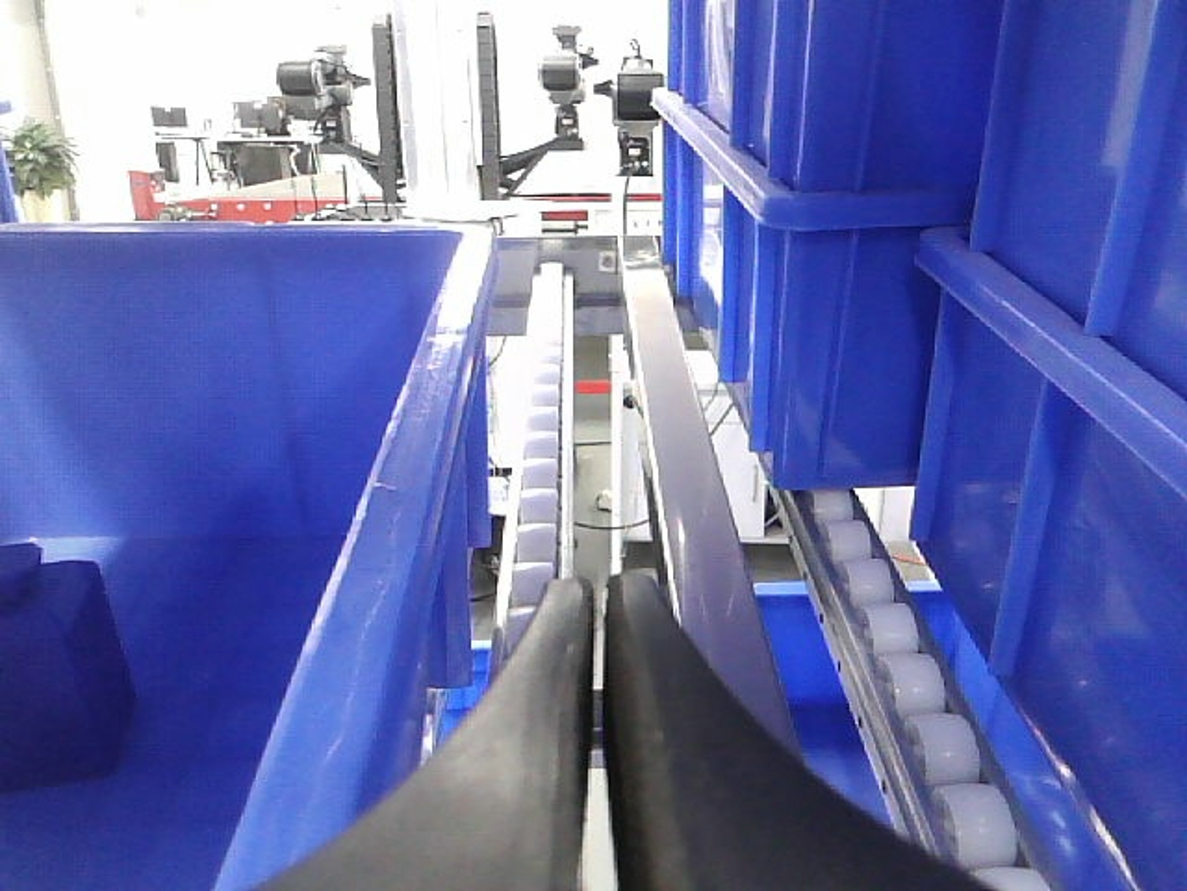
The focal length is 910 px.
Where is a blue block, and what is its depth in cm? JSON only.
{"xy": [67, 697], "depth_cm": 33.3}
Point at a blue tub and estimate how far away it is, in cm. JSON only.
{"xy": [212, 385], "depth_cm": 45.8}
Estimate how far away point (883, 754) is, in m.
0.393
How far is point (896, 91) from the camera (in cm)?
43.8
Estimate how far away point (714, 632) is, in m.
0.381
